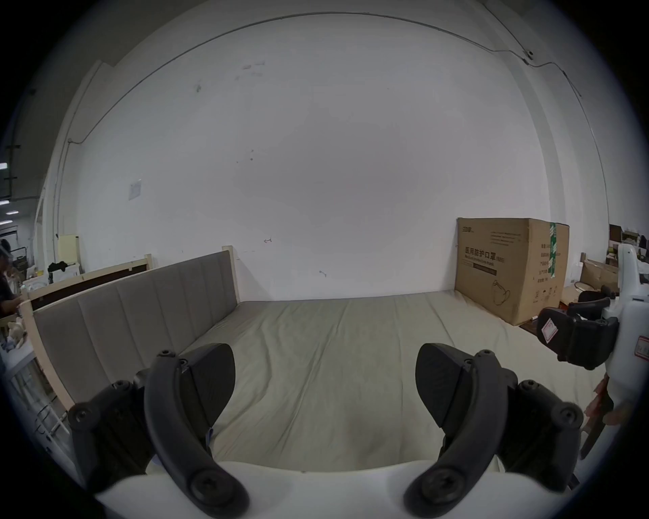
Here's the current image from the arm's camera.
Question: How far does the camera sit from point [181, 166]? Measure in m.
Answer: That's 1.093 metres.

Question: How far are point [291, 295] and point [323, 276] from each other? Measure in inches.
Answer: Around 9.7 inches.

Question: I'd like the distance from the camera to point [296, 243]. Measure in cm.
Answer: 115.8 centimetres from the camera.

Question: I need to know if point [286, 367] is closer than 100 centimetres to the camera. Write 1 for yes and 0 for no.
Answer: 1

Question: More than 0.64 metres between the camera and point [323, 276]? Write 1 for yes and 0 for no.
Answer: 1

